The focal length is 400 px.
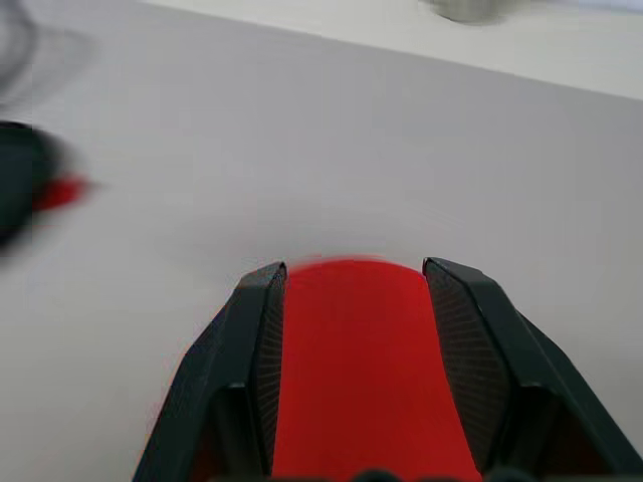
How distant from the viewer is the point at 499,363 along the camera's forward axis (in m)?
0.063

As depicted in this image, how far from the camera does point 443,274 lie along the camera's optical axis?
88 mm

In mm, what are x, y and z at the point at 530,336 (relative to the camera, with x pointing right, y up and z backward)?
(36, -16, -66)

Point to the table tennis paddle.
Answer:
(367,373)

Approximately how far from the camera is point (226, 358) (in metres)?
0.064

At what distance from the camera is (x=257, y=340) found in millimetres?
66

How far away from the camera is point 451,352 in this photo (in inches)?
3.26

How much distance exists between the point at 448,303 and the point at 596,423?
1.28 inches

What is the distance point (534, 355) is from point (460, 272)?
0.025 meters

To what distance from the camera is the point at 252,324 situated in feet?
0.227

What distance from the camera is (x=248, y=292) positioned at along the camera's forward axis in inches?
3.02

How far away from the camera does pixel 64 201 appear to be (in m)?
0.261

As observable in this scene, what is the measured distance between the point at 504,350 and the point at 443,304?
0.025 m

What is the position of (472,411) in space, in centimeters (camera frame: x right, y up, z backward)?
(2.9, -3.1, -7.2)
